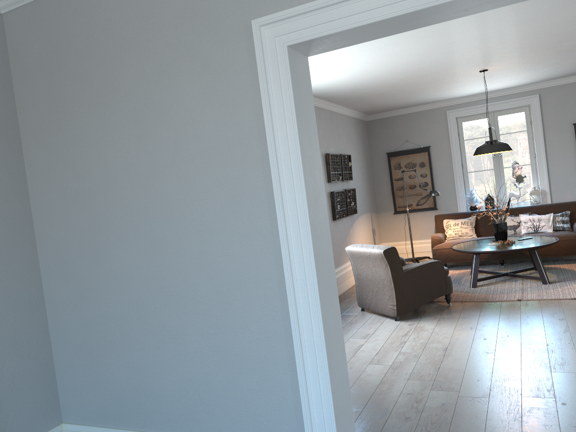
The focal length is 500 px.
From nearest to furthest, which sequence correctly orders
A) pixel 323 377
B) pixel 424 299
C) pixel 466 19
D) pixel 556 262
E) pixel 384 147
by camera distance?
pixel 323 377 < pixel 466 19 < pixel 424 299 < pixel 556 262 < pixel 384 147

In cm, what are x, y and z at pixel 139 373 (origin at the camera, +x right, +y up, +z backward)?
(-76, -82, -254)

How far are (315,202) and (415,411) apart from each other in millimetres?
1790

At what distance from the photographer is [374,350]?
442cm

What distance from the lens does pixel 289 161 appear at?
2073mm

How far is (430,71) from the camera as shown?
6.09 metres

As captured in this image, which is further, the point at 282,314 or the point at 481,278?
the point at 481,278

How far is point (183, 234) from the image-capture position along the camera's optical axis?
2.36 metres

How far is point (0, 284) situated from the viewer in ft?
8.44

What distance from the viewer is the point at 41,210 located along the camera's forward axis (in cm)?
274

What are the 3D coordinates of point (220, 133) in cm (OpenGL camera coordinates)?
(-30, 36, -222)

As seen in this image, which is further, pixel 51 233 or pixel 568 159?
pixel 568 159

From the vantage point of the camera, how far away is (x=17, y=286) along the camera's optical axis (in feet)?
8.71

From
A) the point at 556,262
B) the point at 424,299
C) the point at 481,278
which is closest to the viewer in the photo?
the point at 424,299

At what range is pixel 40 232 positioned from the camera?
2.76 m

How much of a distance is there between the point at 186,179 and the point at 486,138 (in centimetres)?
734

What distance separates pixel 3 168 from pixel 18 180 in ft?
0.34

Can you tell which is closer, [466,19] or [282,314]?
[282,314]

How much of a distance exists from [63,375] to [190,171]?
1439 mm

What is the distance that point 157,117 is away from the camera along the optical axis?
2.36 meters

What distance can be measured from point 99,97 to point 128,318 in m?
1.13

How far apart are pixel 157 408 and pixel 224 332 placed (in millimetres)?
603

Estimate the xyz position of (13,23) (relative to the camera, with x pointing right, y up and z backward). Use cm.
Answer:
(-149, 103, -271)
